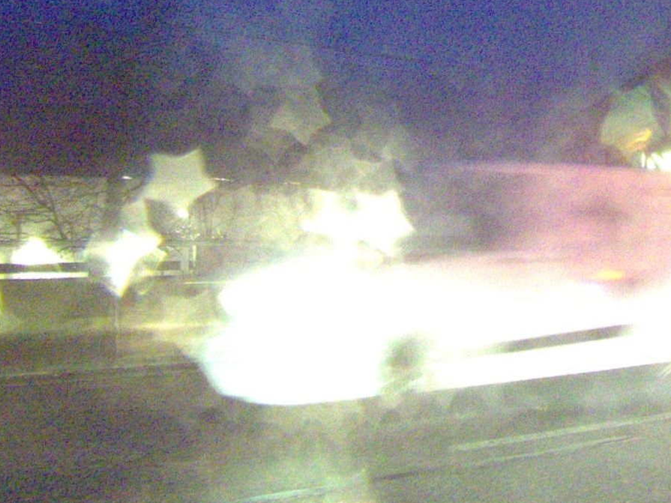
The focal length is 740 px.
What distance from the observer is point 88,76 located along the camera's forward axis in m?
29.0

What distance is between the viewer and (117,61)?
99.2ft

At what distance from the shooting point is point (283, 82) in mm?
31367

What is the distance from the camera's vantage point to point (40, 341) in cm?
751

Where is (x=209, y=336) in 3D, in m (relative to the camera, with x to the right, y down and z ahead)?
(-1.24, 0.83, 7.97)

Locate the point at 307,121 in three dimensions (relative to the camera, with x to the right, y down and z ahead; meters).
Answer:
(-1.07, -5.00, 30.08)

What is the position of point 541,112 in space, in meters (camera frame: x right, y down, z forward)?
(1.67, -1.09, 5.79)

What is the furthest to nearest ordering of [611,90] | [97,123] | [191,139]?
[97,123], [191,139], [611,90]

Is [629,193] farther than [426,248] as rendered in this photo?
Yes

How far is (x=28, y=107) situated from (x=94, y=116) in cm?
202

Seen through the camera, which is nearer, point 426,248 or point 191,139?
point 426,248

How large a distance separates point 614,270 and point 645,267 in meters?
0.34

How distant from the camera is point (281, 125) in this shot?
30060 mm

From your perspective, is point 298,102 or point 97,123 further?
point 97,123

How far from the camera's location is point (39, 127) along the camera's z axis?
27.0 metres

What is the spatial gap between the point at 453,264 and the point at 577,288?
1108 mm

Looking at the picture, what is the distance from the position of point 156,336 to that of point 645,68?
71.4 feet

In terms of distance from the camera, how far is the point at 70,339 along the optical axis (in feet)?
24.9

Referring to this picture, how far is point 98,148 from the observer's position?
28810mm

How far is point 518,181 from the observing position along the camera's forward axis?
5809 mm

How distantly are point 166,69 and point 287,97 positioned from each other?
6065mm

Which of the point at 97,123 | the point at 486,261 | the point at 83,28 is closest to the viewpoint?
the point at 486,261

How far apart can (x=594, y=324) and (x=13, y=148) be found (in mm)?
26513
